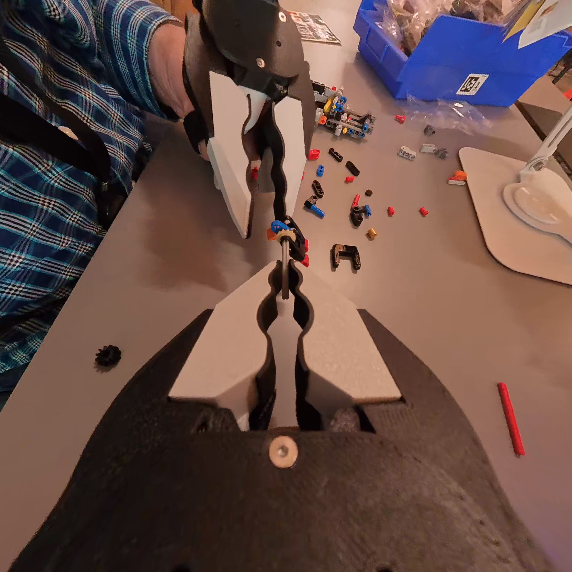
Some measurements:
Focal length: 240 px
Can you tell me whether point (236, 379) or point (192, 72) is closer to the camera? Reply in plain English. That's point (236, 379).
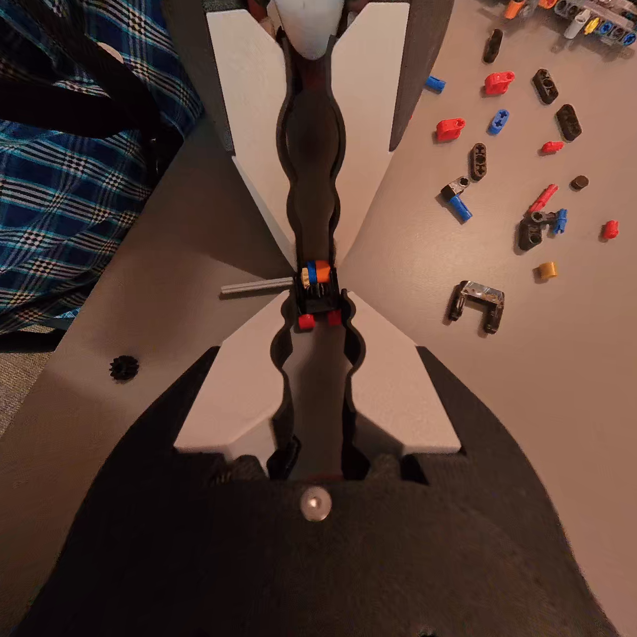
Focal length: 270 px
Can you tell me whether point (183, 117) or point (276, 300) is closer to the camera? Reply in plain English. That's point (276, 300).
